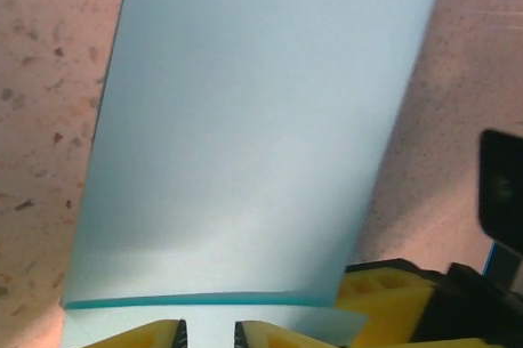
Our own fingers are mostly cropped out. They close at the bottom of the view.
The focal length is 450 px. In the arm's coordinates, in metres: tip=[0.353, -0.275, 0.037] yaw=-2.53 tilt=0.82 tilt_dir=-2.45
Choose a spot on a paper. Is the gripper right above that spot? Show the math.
Paper: pixel (274, 19)
Spot straight below the gripper: (134, 288)
Gap right in the picture ≈ 0.050 m
Gap up in the picture ≈ 0.060 m
Picture right, in the arm's axes = (cos(yaw), sin(yaw)) = (cos(-2.53), sin(-2.53)) = (-0.819, -0.574)
Picture up, in the arm's axes = (-sin(yaw), cos(yaw)) = (0.574, -0.819)
Move = gap right * picture right + gap up * picture up = 0.050 * (-0.819, -0.574) + 0.060 * (0.574, -0.819) = (-0.007, -0.078) m
Target = tip + move = (0.353, -0.275) + (-0.007, -0.078) = (0.346, -0.353) m
Distance to move = sqrt((-0.007)^2 + (-0.078)^2) = 0.078 m
Lined up (within 0.02 m)? 0.078 >= 0.02, so no
